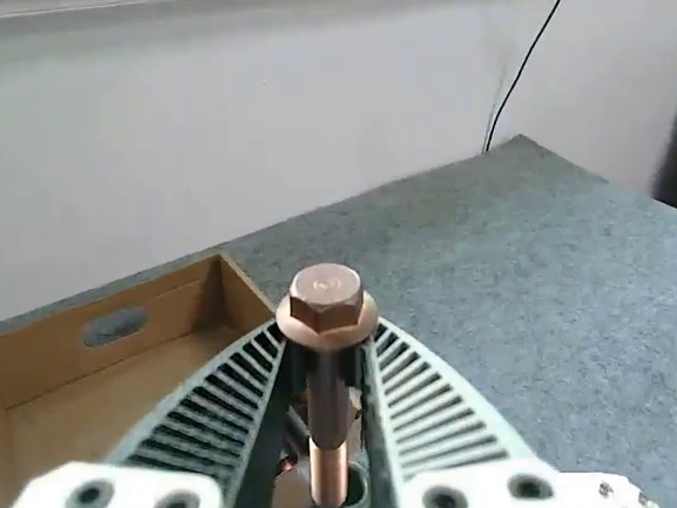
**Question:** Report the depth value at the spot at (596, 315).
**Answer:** 18.9 inches

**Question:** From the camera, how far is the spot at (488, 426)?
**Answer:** 3.4 inches

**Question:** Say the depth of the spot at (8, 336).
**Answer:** 14.3 inches

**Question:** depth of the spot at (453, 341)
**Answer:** 17.2 inches

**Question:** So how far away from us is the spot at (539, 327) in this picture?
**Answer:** 18.2 inches

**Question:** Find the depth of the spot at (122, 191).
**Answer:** 18.9 inches

